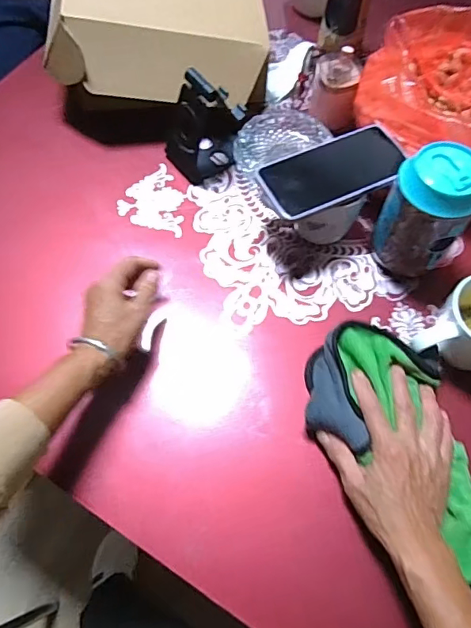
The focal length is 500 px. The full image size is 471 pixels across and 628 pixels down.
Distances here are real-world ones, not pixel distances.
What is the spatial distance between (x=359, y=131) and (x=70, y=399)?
0.42 meters

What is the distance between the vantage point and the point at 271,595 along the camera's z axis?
0.46 metres

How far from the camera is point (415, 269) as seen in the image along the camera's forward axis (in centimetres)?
57.1

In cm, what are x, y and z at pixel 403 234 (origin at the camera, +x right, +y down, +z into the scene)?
(18.2, -8.7, 54.2)

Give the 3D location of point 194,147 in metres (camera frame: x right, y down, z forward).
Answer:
(-0.050, -0.204, 0.598)

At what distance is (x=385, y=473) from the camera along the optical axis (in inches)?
17.24

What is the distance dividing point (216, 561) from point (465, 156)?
0.44 metres

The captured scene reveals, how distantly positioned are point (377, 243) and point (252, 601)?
0.38 metres

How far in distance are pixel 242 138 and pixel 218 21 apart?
14.7cm

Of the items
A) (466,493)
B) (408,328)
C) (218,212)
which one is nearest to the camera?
(466,493)

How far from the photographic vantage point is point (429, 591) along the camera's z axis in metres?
0.39

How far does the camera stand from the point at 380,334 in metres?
0.50

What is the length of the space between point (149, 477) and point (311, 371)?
0.19 metres

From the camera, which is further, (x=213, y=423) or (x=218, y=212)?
(x=218, y=212)

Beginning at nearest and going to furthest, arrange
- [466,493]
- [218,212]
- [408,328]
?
[466,493]
[408,328]
[218,212]

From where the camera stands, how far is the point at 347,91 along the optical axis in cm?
62.9

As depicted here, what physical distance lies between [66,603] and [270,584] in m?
0.88

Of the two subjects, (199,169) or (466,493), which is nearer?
(466,493)

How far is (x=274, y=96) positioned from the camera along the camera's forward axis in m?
0.69

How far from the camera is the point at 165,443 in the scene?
1.619 feet

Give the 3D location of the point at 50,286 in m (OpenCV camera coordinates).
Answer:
(-0.233, -0.035, 0.623)

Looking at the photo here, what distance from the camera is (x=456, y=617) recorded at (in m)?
0.38
